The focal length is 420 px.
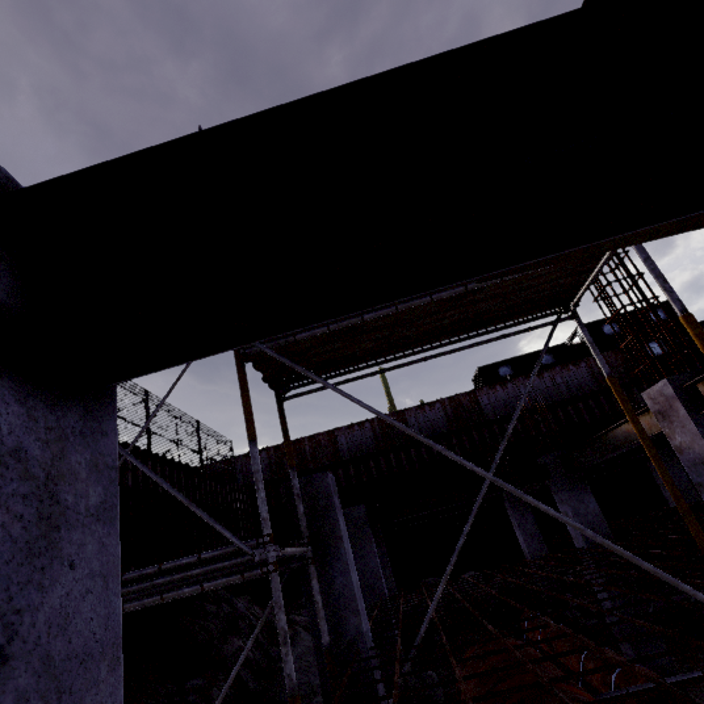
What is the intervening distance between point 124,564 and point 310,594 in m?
7.47

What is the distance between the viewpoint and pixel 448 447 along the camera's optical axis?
65.0ft

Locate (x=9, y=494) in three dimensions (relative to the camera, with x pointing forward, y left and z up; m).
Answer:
(0.78, 0.67, -0.28)

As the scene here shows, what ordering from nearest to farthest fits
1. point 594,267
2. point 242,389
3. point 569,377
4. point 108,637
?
point 108,637 → point 242,389 → point 594,267 → point 569,377

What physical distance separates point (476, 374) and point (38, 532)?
30.6 metres

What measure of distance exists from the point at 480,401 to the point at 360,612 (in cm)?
1943

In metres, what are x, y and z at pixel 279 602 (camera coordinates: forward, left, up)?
(3.20, 0.58, -1.97)

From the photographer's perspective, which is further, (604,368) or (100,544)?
(604,368)

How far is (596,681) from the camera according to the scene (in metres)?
7.16

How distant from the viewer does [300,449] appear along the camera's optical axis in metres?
22.9

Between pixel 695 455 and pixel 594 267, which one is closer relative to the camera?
pixel 594 267

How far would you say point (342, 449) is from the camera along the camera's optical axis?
22.7 meters

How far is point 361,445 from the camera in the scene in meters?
22.6

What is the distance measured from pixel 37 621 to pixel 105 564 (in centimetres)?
22

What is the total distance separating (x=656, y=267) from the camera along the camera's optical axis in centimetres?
404

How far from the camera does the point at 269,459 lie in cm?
2290

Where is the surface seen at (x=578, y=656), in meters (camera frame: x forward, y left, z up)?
(7.95, -4.27, -5.78)

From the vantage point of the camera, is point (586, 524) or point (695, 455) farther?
point (586, 524)

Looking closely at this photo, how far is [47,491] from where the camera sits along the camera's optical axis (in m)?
0.87

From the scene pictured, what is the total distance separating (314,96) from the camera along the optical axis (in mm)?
951

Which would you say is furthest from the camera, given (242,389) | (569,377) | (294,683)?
(569,377)

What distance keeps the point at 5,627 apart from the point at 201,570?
3051 millimetres

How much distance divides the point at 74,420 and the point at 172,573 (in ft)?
10.4
